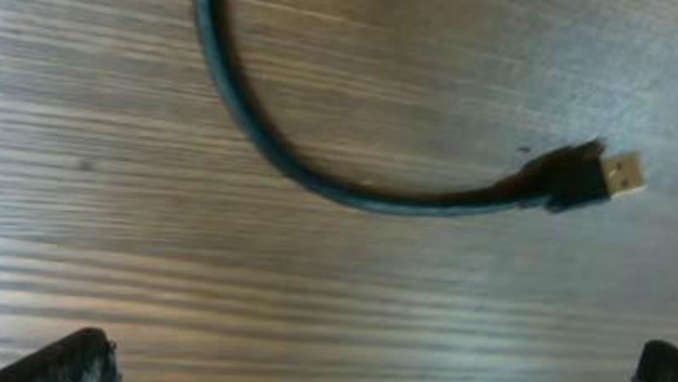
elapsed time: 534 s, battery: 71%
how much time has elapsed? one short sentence 534 s have elapsed.
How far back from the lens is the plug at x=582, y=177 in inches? 6.7
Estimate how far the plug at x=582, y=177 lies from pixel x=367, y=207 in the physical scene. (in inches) 2.8
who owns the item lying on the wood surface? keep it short Can't tell from the photo
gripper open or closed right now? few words Open, fingers wide apart
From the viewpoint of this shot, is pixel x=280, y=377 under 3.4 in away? No
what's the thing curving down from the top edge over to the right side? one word Cable
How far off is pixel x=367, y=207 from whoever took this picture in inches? 6.5
